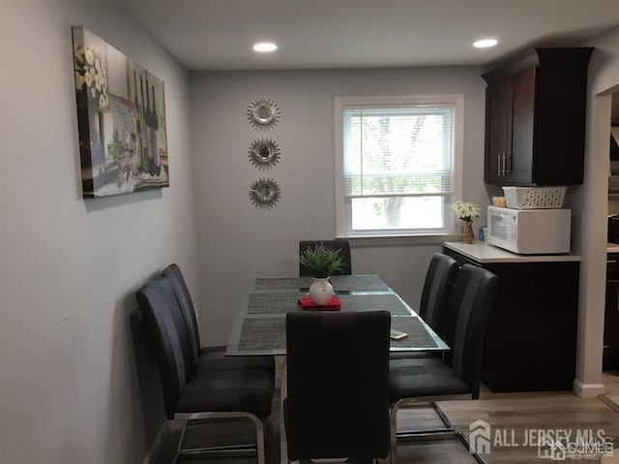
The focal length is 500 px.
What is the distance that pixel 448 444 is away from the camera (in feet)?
9.46

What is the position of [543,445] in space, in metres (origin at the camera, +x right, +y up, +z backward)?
(1.34, -1.22, -2.85)

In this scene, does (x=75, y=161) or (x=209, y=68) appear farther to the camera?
(x=209, y=68)

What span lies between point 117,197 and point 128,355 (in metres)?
0.75

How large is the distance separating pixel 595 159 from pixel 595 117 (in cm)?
27

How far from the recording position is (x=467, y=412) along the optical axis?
3.27m

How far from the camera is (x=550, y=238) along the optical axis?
3418 mm

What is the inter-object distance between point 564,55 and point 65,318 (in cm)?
329

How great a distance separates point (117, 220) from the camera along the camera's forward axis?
2217 millimetres

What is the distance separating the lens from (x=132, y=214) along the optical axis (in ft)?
8.04

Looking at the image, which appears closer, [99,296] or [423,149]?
[99,296]

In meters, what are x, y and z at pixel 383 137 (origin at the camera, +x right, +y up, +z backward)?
(0.62, 0.79, -4.16)

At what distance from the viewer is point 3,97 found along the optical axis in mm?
1361

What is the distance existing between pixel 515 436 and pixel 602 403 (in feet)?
2.75

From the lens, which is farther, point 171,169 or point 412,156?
point 412,156

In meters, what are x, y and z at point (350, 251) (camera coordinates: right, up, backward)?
(0.34, -0.16, -4.09)

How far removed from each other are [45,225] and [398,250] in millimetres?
3131

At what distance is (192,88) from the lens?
4039 millimetres

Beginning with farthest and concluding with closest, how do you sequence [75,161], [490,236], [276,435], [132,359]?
[490,236] > [276,435] > [132,359] > [75,161]

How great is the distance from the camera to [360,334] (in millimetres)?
1927

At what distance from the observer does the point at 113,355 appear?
2.15 meters

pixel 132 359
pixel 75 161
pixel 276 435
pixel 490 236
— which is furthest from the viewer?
pixel 490 236

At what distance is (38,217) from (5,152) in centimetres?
24
